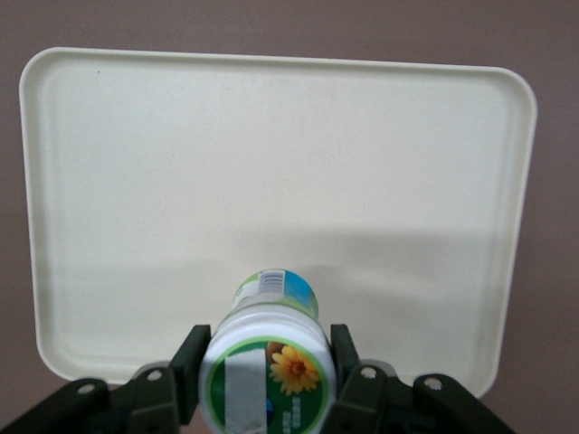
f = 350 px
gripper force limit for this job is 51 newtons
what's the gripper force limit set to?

the gripper force limit is 51 newtons.

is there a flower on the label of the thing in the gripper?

yes, a yellow-orange one

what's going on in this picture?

a black gripper is holding a white plastic container with a colourful label over an empty off-white tray on a brown surface.

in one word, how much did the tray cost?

unknown

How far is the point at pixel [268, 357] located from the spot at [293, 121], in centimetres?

18.6

